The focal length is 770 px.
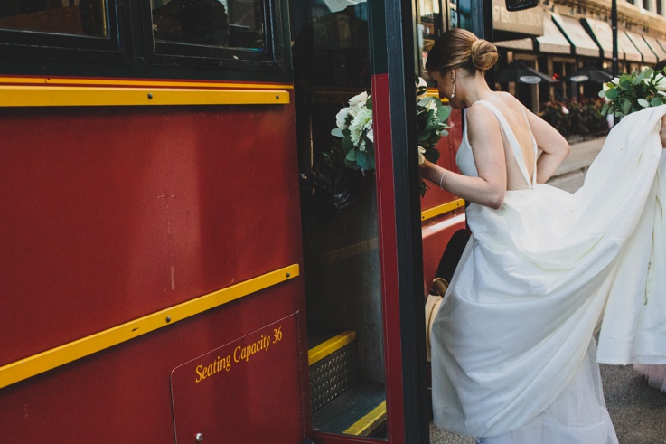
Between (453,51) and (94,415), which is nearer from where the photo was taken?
(94,415)

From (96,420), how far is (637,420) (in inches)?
121

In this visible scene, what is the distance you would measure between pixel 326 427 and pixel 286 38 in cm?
153

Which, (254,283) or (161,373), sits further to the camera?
(254,283)

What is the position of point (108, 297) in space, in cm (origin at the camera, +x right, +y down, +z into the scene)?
(-58, 20, 197)

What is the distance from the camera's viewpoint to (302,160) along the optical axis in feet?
11.0

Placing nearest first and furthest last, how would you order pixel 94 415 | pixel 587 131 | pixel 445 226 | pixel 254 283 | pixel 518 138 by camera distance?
pixel 94 415 → pixel 254 283 → pixel 518 138 → pixel 445 226 → pixel 587 131

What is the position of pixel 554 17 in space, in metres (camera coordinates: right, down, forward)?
(7.34, -6.78, 25.94)

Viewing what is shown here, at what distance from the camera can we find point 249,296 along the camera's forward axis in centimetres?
256

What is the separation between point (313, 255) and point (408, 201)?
1.09 meters

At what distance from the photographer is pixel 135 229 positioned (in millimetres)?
2047

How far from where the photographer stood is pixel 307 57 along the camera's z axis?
11.4 feet

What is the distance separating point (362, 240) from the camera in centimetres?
343

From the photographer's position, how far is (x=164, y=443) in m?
2.15

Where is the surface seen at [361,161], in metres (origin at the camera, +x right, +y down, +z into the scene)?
(0.10, -0.22, 2.75)

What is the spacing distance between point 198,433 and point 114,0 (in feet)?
4.15

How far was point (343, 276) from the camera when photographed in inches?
136

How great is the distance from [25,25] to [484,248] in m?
1.89

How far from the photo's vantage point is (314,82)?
3.47m

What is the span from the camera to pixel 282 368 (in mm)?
2729

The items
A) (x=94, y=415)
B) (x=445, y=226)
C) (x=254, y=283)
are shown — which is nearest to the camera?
(x=94, y=415)

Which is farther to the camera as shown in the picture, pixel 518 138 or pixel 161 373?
pixel 518 138

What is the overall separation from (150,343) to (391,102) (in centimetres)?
106
